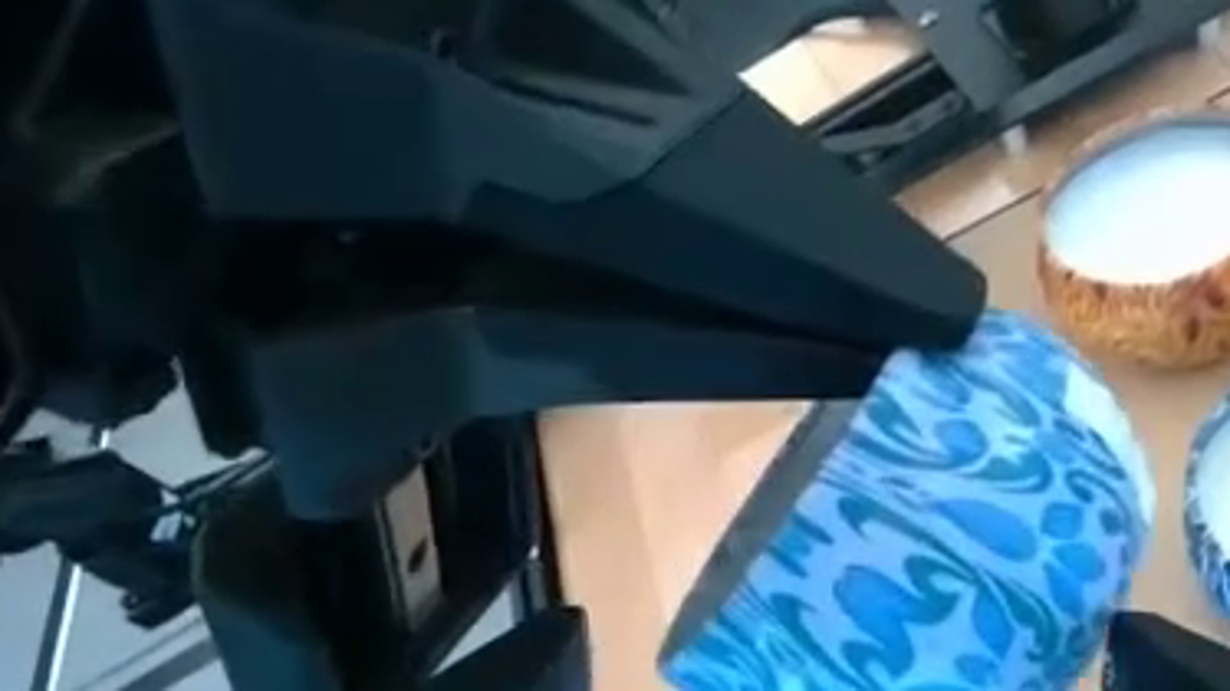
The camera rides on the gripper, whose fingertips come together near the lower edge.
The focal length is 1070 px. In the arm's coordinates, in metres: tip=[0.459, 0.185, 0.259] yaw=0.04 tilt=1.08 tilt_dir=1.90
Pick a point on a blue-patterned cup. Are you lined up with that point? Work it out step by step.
Blue-patterned cup: at (912, 584)
Spot straight below the gripper: (860, 656)
Gap right in the image ≈ 0.009 m
Gap up in the image ≈ 0.002 m
Image right, in the arm's axes = (cos(yaw), sin(yaw)) = (cos(0.04), sin(0.04)) = (0.999, 0.040)
Image up, in the arm's axes = (-sin(yaw), cos(yaw)) = (-0.040, 0.999)
Move = gap right × image right + gap up × image up = 0.009 × (0.999, 0.040) + 0.002 × (-0.040, 0.999) = (0.009, 0.002) m
New position = tip + move = (0.459, 0.185) + (0.009, 0.002) = (0.468, 0.187) m
Distance to move = √(0.009² + 0.002²) = 0.009 m
Lined up (within 0.02 m)? 0.009 < 0.02, so yes
